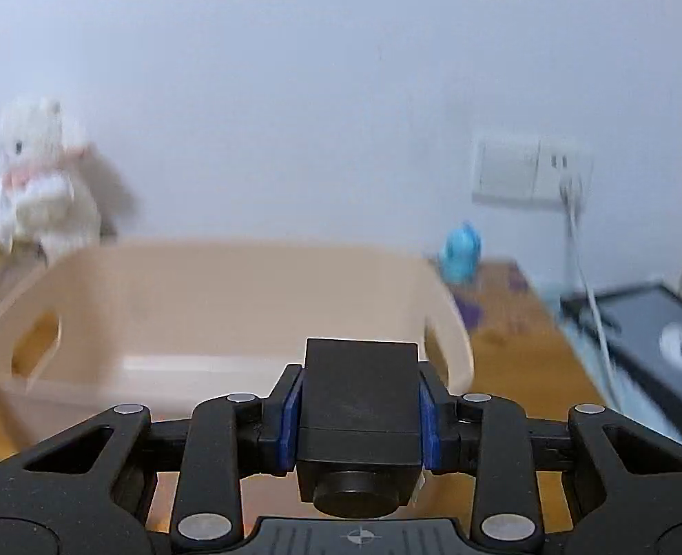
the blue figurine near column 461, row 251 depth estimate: 61.6 centimeters.
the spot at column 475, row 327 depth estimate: 53.8 centimeters.
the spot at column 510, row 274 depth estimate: 66.7 centimeters.
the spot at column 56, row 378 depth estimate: 34.4 centimeters.
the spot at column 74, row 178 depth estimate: 59.4 centimeters.
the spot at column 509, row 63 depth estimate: 59.4 centimeters.
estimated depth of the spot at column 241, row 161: 65.5 centimeters.
